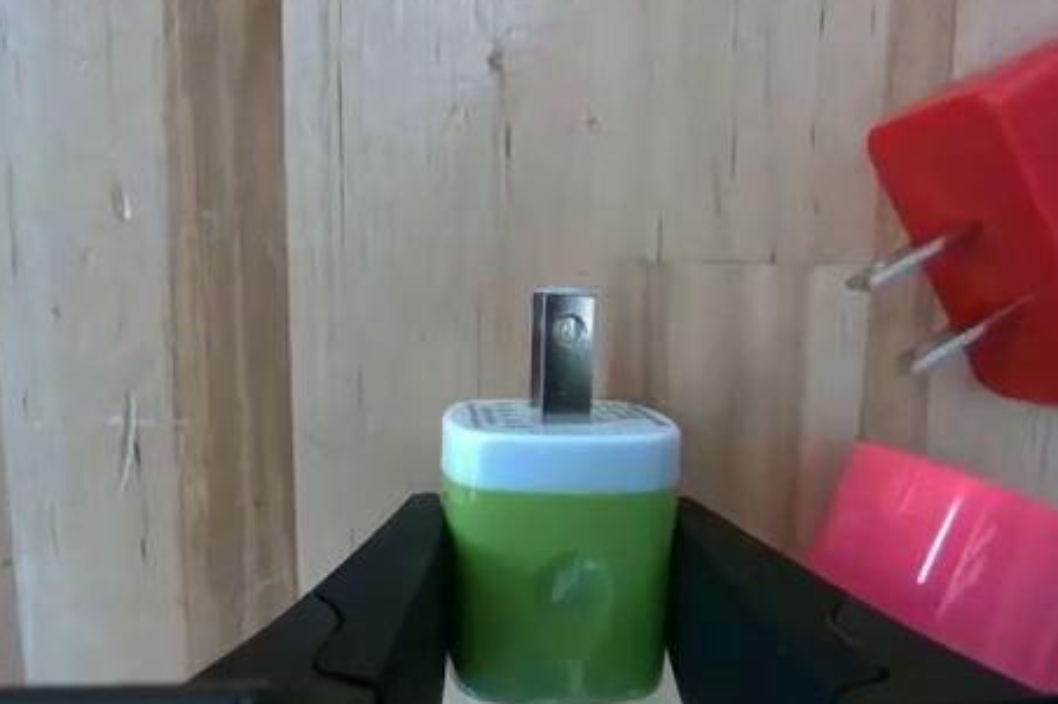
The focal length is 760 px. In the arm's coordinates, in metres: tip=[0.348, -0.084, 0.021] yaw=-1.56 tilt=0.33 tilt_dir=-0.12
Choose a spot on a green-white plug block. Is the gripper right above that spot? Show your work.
Green-white plug block: at (560, 546)
Where the gripper would land: (552, 545)
Gap right in the image ~ -0.003 m
Gap up in the image ~ 0.005 m
Image right, in the arm's axes = (cos(yaw), sin(yaw)) = (cos(-1.56), sin(-1.56)) = (0.011, -1.000)
Image up, in the arm's axes = (-sin(yaw), cos(yaw)) = (1.000, 0.011)
Move = gap right * image right + gap up * image up = -0.003 * (0.011, -1.000) + 0.005 * (1.000, 0.011) = (0.005, 0.003) m
Target = tip + move = (0.348, -0.084) + (0.005, 0.003) = (0.353, -0.081) m
Length of the move = sqrt(0.005**2 + 0.003**2) = 0.006 m
Lined up (within 0.02 m)? 0.006 < 0.02, so yes
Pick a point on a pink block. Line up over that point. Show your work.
Pink block: at (958, 560)
Where the gripper would land: (552, 545)
Gap right in the image ~ 0.046 m
Gap up in the image ~ 0.002 m
Image right, in the arm's axes = (cos(yaw), sin(yaw)) = (cos(-1.56), sin(-1.56)) = (0.011, -1.000)
Image up, in the arm's axes = (-sin(yaw), cos(yaw)) = (1.000, 0.011)
Move = gap right * image right + gap up * image up = 0.046 * (0.011, -1.000) + 0.002 * (1.000, 0.011) = (0.003, -0.046) m
Target = tip + move = (0.348, -0.084) + (0.003, -0.046) = (0.351, -0.130) m
Length of the move = sqrt(0.003**2 + (-0.046)**2) = 0.046 m
Lined up before the move (within 0.02 m)? 0.046 >= 0.02, so no
